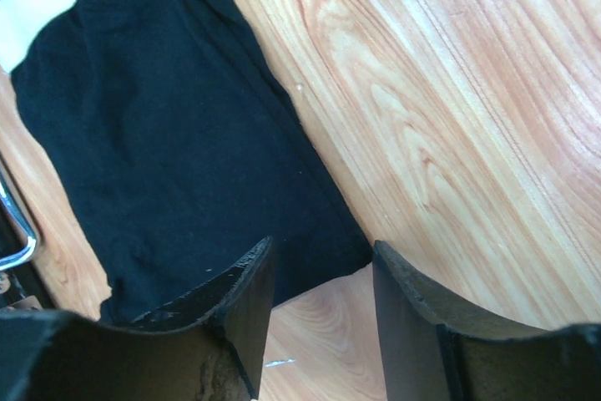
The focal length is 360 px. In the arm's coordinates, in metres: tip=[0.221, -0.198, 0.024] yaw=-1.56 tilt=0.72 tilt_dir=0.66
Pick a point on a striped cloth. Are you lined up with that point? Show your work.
Striped cloth: pixel (10, 20)
Spot straight below the gripper: (337, 235)
Offset right in the image ≈ -0.188 m
Offset up in the image ≈ 0.093 m
Image right, in the arm's axes = (cos(yaw), sin(yaw)) = (cos(-1.56), sin(-1.56)) = (0.011, -1.000)
Image up, in the arm's axes = (-sin(yaw), cos(yaw)) = (1.000, 0.011)
Move = offset right · image right + offset up · image up = -0.188 · (0.011, -1.000) + 0.093 · (1.000, 0.011) = (0.091, 0.189) m
Goal = tip + move = (0.221, -0.198) + (0.091, 0.189) = (0.312, -0.009) m
Length of the move = √(0.091² + 0.189²) = 0.210 m
Lined up (within 0.02 m)? 0.210 ≥ 0.02, so no
